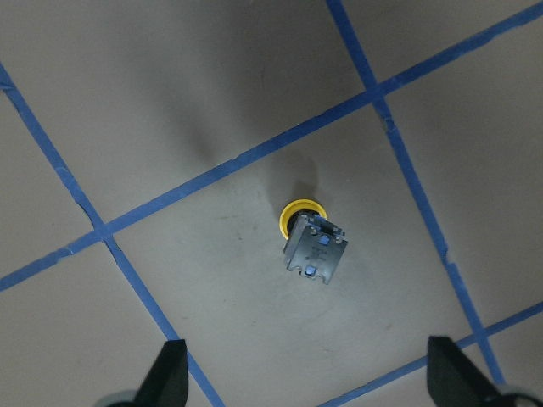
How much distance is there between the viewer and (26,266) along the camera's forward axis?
31.8cm

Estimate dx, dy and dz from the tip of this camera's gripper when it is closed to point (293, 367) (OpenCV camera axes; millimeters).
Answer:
(6, 89, 194)

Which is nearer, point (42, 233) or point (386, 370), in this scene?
point (42, 233)

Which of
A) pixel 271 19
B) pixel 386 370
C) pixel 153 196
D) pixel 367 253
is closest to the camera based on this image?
pixel 271 19

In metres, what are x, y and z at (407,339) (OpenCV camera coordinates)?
(0.120, 0.121, 0.353)

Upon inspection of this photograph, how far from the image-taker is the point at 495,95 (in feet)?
1.00

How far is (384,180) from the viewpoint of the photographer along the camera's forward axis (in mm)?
317

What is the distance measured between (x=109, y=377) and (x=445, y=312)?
0.30 m

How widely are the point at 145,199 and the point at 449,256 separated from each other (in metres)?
0.26

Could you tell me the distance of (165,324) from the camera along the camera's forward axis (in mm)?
336

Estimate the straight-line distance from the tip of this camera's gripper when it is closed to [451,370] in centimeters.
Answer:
5.7

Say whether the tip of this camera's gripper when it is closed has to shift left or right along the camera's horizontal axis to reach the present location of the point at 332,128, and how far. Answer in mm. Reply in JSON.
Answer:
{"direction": "right", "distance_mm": 33}

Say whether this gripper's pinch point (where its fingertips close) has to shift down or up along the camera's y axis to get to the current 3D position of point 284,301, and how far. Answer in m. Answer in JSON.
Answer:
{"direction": "down", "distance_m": 0.025}

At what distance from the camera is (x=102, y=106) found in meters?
0.29

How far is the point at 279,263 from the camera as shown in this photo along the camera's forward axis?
329 mm

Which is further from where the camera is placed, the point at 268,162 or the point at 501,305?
the point at 501,305

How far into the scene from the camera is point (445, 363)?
129mm

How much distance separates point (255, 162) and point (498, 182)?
0.655 feet

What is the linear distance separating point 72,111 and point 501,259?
0.37 meters

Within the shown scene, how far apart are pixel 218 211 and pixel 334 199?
0.309ft

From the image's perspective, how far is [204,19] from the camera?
0.28 m

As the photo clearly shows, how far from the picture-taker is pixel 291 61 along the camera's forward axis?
0.29m

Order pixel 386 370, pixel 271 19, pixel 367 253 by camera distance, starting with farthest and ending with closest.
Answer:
pixel 386 370
pixel 367 253
pixel 271 19

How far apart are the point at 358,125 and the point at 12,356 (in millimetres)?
349

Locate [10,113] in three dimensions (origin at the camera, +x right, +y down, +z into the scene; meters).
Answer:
(-0.194, -0.068, 0.289)

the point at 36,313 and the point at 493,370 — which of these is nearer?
the point at 36,313

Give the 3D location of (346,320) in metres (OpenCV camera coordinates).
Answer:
(0.064, 0.102, 0.345)
